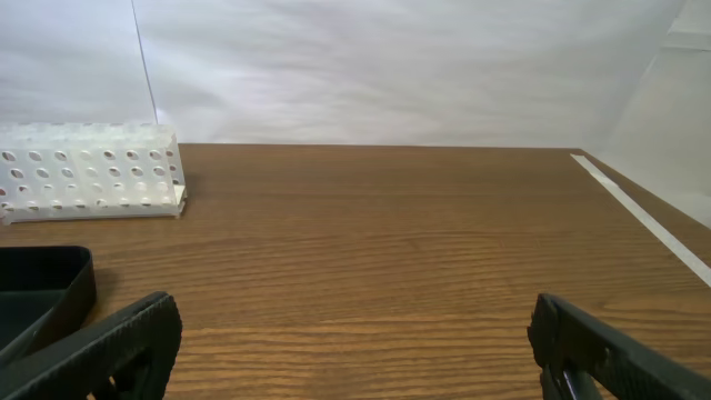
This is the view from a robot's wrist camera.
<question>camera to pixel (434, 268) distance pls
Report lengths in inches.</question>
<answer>I'd say 15.1 in.</answer>
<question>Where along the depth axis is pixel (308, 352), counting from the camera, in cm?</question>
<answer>28.5 cm from the camera.</answer>
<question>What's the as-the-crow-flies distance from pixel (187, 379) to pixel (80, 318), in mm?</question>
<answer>Approximately 105 mm.</answer>
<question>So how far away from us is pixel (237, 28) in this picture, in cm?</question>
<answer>The depth is 52.0 cm.</answer>
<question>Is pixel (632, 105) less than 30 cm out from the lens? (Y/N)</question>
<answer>N.</answer>
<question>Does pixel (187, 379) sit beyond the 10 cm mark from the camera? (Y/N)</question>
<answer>Y.</answer>
